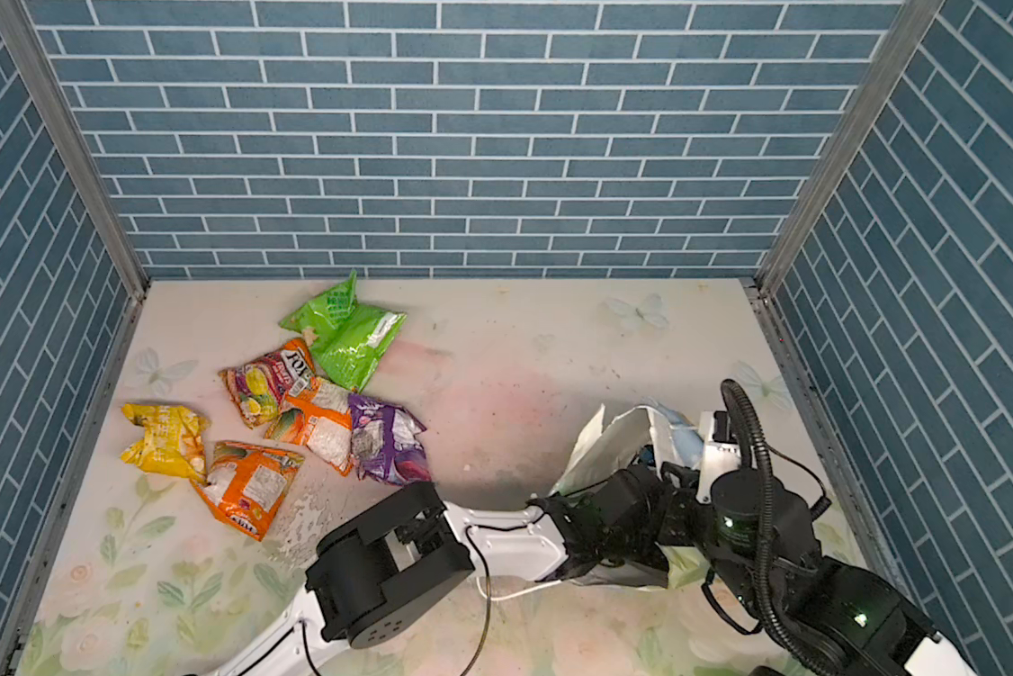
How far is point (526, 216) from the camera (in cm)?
117.3
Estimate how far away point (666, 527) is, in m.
0.656
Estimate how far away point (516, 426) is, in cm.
104.6
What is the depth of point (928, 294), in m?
0.884
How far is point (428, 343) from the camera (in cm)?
116.1
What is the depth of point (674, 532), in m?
0.659
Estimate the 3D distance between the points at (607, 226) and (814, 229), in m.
0.354
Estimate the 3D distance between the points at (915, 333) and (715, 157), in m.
0.394
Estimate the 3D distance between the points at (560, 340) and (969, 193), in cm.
59.0
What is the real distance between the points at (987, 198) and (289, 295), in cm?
103.6
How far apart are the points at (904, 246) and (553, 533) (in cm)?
67.9
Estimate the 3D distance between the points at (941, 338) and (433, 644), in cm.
76.1
